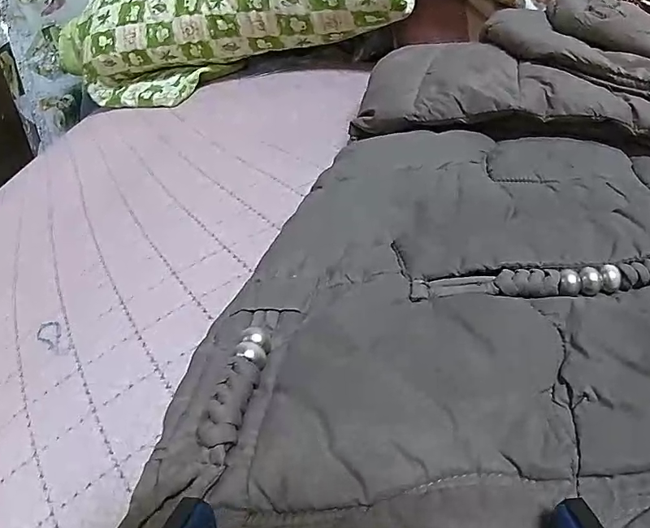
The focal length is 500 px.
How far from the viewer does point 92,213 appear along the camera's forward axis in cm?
40.2

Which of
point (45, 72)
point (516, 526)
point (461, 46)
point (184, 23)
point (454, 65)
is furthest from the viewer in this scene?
point (45, 72)

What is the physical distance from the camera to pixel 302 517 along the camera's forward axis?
11.0 cm

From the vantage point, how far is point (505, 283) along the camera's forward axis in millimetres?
179

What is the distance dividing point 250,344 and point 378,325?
0.043m

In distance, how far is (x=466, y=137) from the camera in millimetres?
319

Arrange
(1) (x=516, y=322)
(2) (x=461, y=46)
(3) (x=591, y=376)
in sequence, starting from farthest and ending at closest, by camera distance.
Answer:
(2) (x=461, y=46) → (1) (x=516, y=322) → (3) (x=591, y=376)

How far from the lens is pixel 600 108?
0.979ft

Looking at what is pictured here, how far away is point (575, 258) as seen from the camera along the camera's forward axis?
0.187 meters

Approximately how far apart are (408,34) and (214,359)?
2.054 feet

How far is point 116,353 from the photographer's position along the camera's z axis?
0.227m

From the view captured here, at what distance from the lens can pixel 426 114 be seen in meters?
0.336

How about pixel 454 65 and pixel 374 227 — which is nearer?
pixel 374 227

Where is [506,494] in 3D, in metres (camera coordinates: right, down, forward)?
(0.043, 0.054, 0.103)

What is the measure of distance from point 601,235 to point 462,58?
0.797 feet

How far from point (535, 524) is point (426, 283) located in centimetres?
10.7

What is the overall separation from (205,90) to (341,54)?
0.196 m

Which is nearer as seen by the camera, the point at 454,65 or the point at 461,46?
the point at 454,65

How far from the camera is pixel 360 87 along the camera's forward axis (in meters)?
0.591

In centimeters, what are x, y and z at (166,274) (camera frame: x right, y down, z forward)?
(-9.1, 0.3, 28.1)

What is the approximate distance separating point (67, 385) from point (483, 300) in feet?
0.627

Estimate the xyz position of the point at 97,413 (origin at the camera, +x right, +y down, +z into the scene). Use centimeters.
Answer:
(-10.0, 5.9, 19.4)

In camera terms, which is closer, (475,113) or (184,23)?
(475,113)
